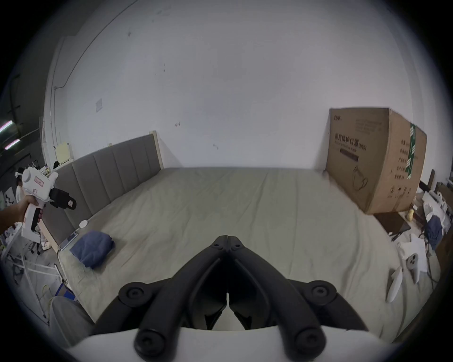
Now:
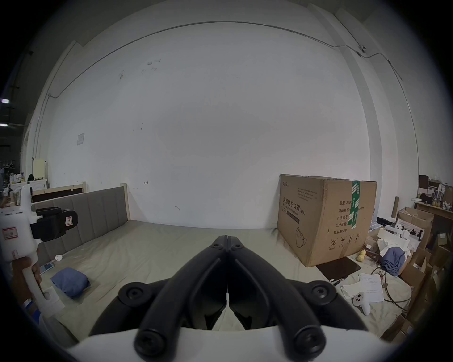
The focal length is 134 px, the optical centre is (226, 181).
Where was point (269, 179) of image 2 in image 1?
[318, 112]
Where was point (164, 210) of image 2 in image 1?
[200, 152]
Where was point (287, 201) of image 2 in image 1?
[341, 137]
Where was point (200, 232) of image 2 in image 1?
[244, 171]
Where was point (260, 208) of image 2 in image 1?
[310, 145]
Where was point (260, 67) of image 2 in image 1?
out of view
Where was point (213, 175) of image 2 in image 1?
[256, 106]
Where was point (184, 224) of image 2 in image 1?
[224, 165]
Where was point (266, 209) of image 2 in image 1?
[316, 146]
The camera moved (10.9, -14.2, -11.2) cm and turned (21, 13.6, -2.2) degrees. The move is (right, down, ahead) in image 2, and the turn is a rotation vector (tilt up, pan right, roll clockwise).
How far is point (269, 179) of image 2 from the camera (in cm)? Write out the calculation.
Match in image 1: (318, 112)
Lens distortion: too large to triangulate
Depth by eye ~ 114.1 cm
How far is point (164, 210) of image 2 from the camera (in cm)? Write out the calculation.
Match in image 1: (200, 152)
Lens distortion: too large to triangulate
Depth by eye ~ 118.6 cm
